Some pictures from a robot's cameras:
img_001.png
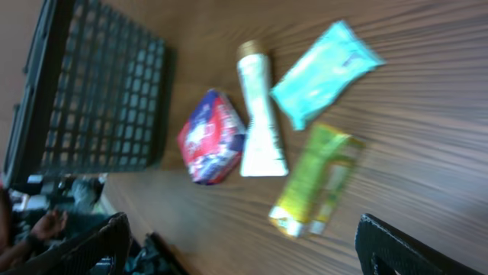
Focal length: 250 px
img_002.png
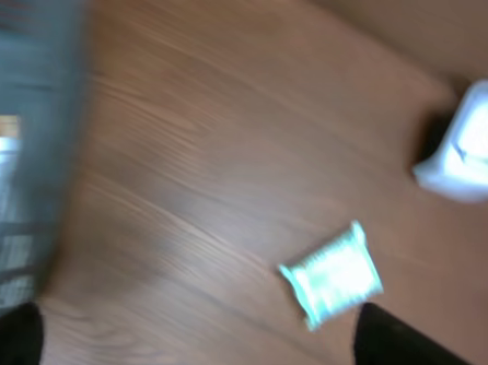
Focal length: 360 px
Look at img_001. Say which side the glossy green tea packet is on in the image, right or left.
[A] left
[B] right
B
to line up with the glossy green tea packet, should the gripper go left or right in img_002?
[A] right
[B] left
A
